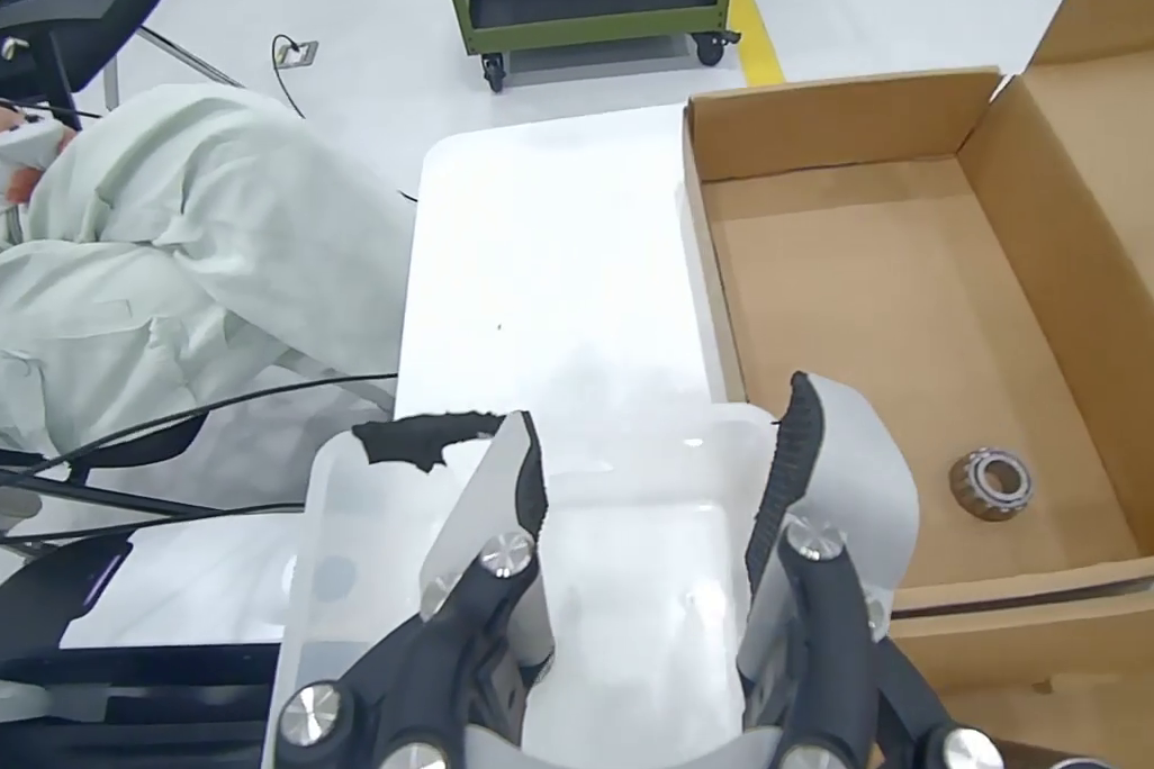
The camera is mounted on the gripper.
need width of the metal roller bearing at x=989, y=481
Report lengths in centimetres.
4.0cm
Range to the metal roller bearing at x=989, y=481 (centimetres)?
28.3cm
